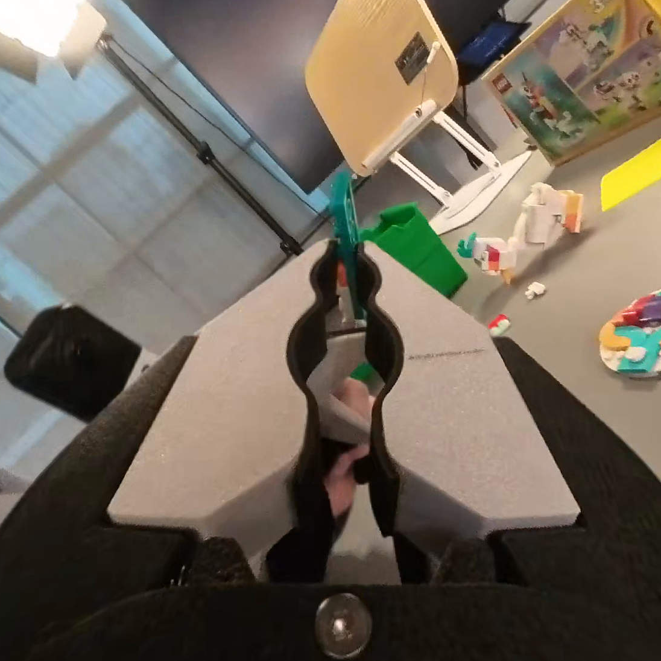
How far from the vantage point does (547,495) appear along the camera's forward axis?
0.224ft

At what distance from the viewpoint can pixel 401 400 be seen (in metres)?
0.083

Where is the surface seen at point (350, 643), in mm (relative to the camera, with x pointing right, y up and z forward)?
(2, -34, 56)

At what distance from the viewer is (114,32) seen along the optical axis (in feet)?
9.419

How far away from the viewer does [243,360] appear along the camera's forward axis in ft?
0.301

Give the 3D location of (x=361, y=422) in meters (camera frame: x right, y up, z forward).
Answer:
(0.013, -0.036, 0.200)

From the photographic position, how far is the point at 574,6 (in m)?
0.417

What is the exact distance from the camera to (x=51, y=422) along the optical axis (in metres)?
3.045

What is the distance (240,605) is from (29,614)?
0.025 meters

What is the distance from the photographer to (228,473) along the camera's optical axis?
73mm

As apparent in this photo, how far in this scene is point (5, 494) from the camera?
0.335 metres

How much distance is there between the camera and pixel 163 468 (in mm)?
74

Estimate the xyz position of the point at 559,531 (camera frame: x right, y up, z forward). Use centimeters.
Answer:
(3.0, -2.6, 6.4)
